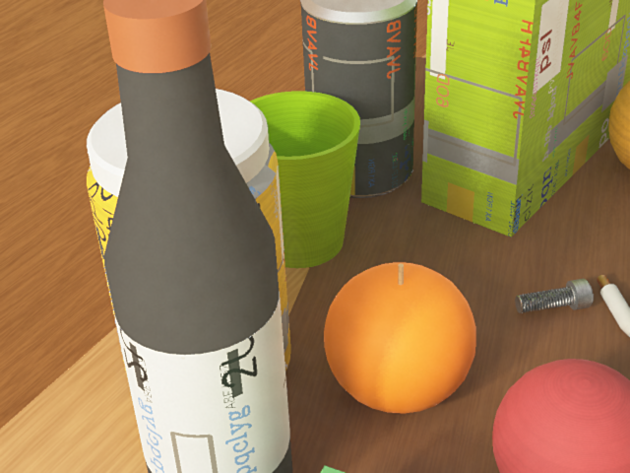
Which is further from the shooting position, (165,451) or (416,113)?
(416,113)

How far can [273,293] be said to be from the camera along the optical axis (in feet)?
1.150

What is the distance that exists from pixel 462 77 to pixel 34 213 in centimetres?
42.8

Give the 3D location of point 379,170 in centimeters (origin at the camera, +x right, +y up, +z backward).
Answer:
(3.9, 3.9, -59.6)

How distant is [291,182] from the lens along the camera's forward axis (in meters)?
0.514

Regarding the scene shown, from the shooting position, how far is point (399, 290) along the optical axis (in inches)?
17.31

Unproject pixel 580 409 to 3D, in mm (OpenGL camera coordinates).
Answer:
(101, -66, -380)

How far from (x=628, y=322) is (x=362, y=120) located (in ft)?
0.609

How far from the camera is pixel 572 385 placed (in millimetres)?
388

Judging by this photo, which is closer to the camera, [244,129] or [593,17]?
[244,129]

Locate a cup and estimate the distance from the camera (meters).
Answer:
[313, 175], 0.513 meters

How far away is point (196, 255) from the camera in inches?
12.65

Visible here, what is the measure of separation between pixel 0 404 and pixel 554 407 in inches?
23.71

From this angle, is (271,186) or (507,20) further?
(507,20)

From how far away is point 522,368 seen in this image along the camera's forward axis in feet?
1.606

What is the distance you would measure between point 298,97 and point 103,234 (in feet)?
0.581

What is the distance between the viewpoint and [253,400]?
0.363 metres

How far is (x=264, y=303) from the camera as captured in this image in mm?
345

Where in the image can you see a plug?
(615, 303)
